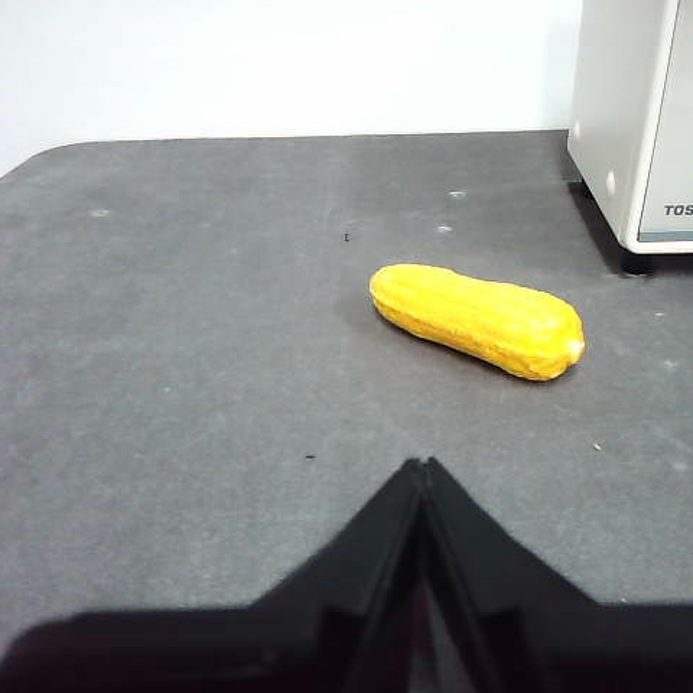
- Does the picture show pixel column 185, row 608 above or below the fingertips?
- below
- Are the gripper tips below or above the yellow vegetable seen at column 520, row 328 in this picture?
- below
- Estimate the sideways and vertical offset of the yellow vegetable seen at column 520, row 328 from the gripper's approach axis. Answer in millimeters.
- 49 millimeters to the right, then 35 millimeters down
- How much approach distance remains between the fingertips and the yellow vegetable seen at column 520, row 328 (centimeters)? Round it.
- 21 centimeters
